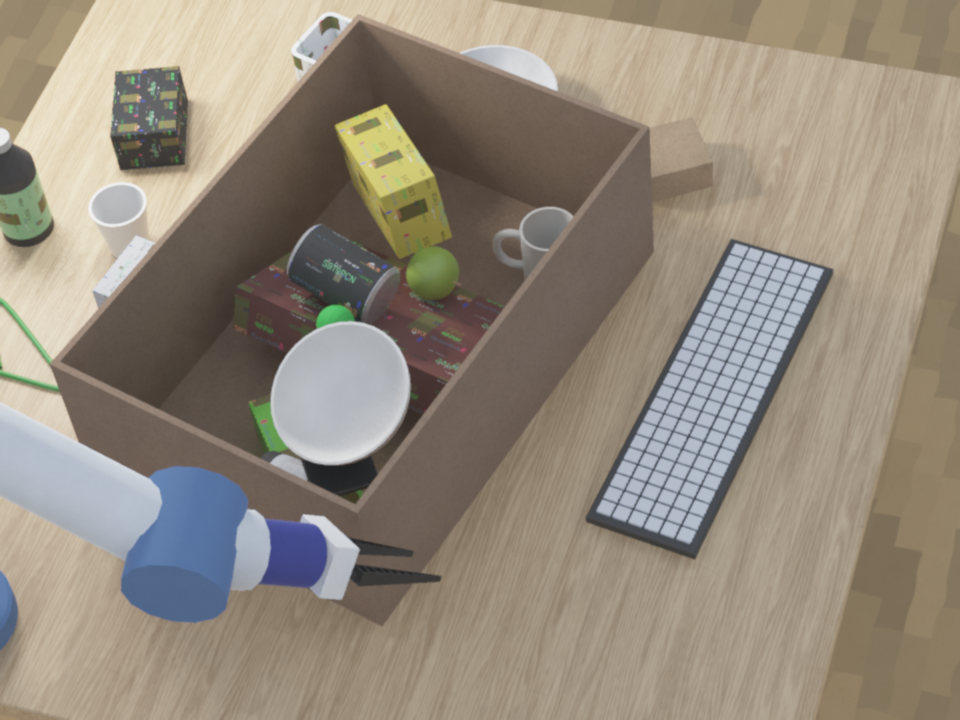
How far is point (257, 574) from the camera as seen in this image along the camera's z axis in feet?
7.268

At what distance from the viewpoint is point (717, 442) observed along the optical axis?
103.55 inches

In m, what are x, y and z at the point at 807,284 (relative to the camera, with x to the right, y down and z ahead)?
(0.385, -0.089, 2.758)

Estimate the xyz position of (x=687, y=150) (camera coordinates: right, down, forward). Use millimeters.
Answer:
(254, -256, 2864)

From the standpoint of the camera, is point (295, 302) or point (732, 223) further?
point (732, 223)

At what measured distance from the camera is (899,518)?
11.142 feet

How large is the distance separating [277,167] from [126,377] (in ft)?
1.037

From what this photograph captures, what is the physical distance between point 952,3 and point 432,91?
1509mm

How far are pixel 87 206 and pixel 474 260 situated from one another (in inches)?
19.87

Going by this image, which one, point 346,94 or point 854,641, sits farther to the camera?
point 854,641

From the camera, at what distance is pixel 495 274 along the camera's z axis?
2824 mm

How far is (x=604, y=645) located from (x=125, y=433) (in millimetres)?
565

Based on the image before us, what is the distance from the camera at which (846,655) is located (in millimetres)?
3265

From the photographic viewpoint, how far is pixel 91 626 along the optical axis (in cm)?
256.9

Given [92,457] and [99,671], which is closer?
[92,457]

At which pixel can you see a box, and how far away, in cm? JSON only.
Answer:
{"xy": [393, 181], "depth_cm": 265.2}

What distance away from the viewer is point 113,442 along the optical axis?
2576 millimetres

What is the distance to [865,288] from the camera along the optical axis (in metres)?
2.769
